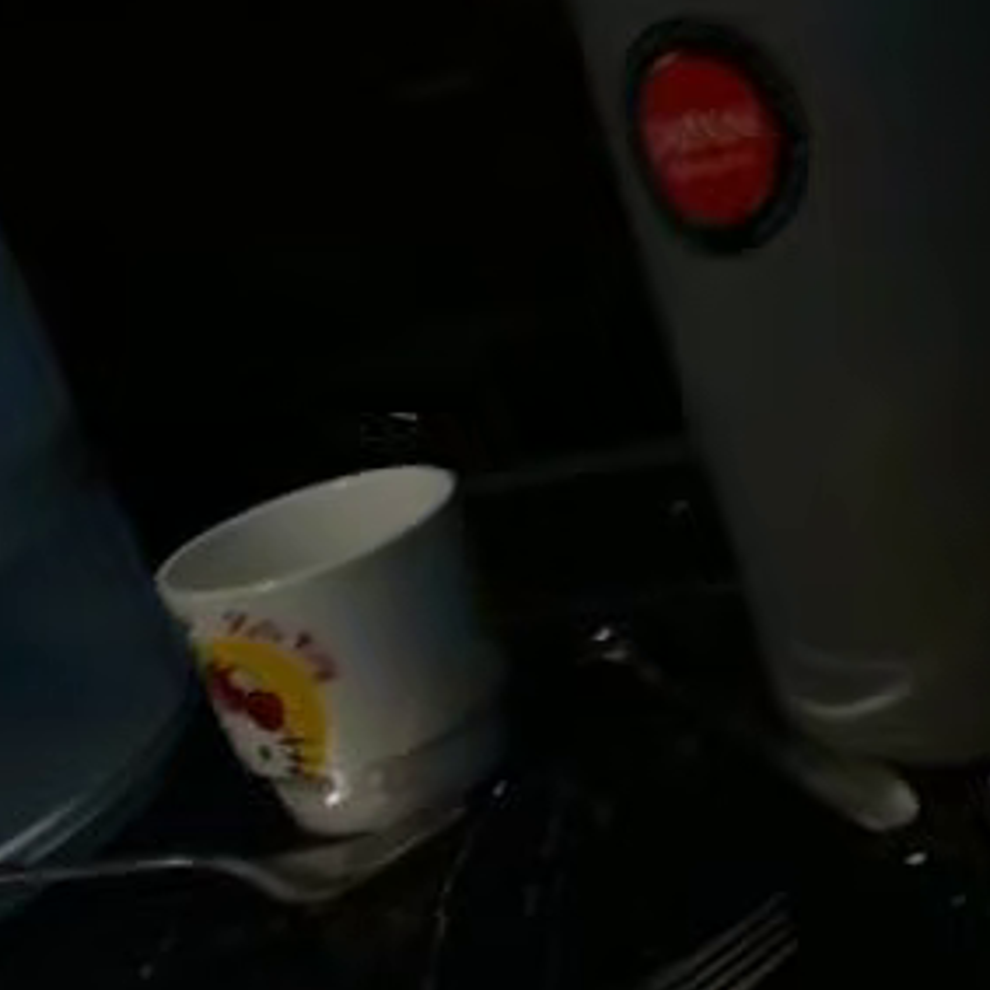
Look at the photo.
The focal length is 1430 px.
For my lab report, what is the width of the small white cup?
75 millimetres
